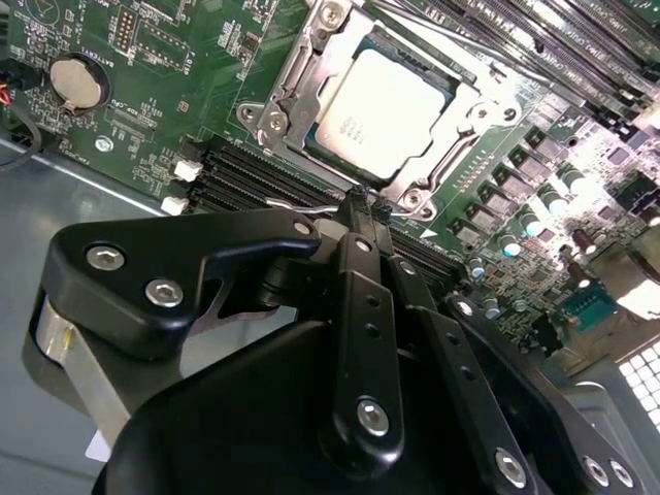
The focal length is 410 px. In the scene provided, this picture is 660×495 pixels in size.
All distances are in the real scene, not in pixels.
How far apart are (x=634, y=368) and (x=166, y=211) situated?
23.8cm

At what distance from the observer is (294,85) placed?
0.525 ft

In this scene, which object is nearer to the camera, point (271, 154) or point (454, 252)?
point (271, 154)

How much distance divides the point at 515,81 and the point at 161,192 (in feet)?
0.54

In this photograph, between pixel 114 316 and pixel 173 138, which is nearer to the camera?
pixel 114 316

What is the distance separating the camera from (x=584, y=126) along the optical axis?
0.17 meters

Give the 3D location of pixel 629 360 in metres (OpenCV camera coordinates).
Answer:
(0.146, 0.056, 0.196)

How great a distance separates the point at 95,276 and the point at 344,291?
49 mm

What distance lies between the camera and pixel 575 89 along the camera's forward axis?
0.16 metres

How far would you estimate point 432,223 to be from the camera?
20.1 centimetres

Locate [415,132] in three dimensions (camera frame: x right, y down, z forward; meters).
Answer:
(0.035, -0.046, 0.167)

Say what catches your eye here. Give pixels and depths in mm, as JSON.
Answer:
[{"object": "chip socket", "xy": [376, 102], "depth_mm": 160}]

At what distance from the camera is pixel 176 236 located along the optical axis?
87 millimetres

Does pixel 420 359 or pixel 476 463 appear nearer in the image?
pixel 476 463

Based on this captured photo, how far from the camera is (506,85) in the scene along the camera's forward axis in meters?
0.16

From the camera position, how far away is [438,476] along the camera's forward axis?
0.07 m

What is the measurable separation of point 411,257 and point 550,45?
10.8 centimetres

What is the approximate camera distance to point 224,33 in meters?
0.16
